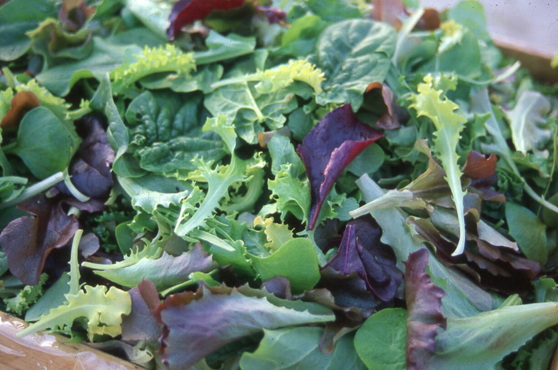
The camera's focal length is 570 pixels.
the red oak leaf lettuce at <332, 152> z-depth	32.2cm
